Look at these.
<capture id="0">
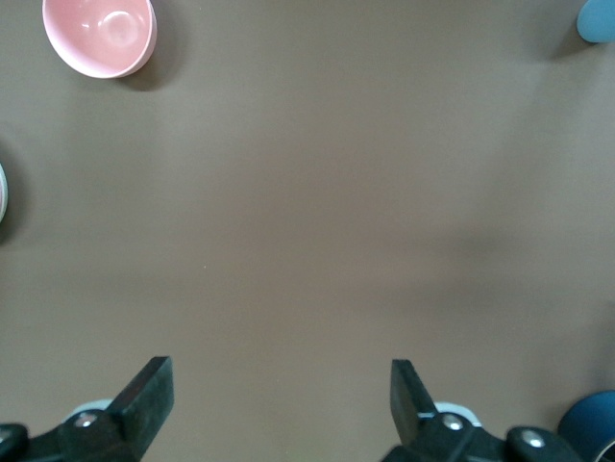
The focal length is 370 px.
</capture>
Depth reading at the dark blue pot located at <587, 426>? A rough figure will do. ~0.55 m
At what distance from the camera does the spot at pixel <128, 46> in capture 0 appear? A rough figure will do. ~0.49 m
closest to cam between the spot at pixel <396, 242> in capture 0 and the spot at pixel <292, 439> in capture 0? The spot at pixel <396, 242> in capture 0
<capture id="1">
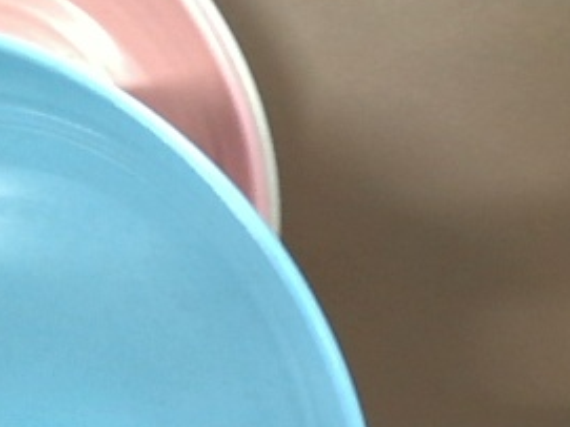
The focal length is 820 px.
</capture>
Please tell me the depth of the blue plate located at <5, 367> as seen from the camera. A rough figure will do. ~0.19 m
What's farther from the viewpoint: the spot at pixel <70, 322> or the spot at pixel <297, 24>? The spot at pixel <297, 24>
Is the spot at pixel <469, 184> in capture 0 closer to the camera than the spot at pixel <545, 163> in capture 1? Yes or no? No
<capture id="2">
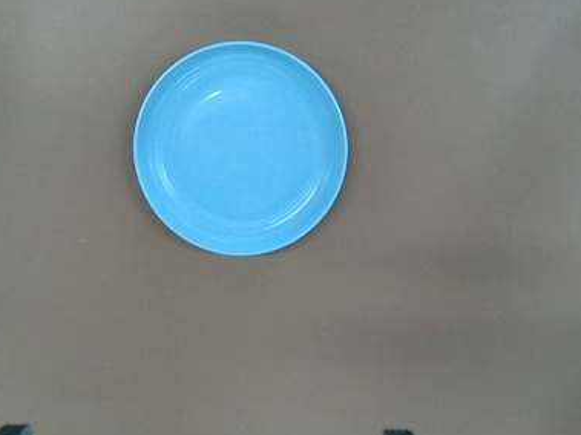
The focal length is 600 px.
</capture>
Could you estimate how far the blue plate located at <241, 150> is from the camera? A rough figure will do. ~0.57 m
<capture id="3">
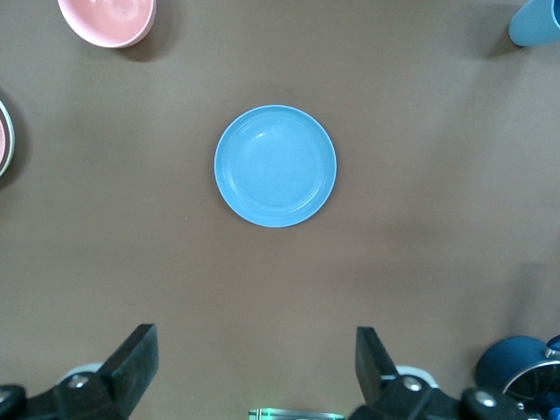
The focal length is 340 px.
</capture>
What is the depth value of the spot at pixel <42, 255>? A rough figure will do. ~0.61 m
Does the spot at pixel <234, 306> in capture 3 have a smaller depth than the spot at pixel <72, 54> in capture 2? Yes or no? No
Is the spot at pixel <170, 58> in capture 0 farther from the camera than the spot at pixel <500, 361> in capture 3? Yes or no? No
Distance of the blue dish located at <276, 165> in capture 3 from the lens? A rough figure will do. ~0.57 m
